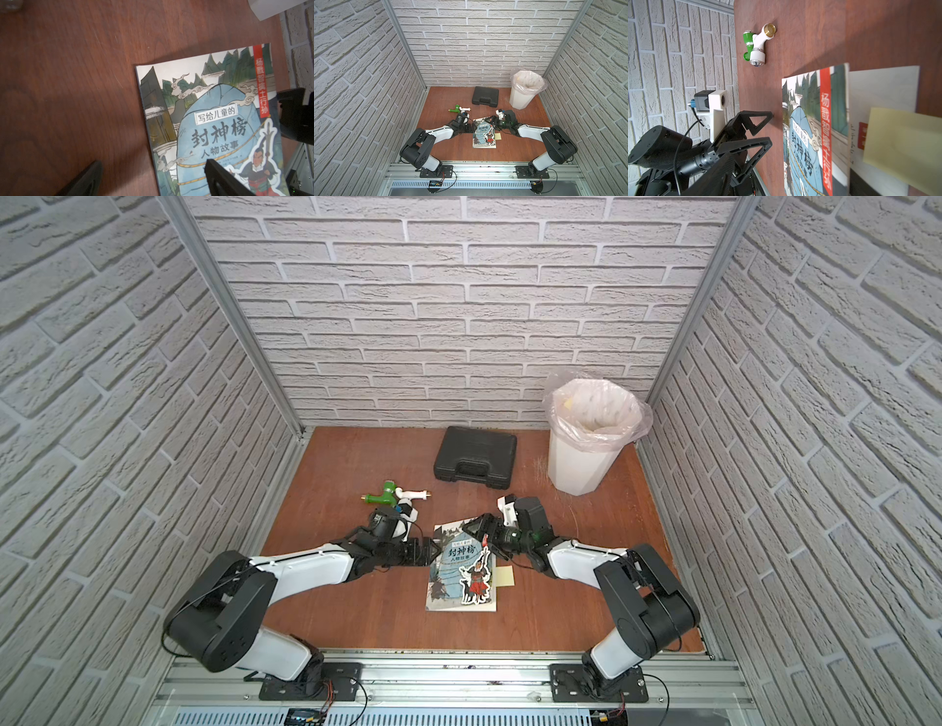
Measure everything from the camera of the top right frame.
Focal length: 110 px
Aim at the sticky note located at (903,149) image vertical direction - Up.
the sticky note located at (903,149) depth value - 3.4 inches.
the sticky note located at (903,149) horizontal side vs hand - Right.
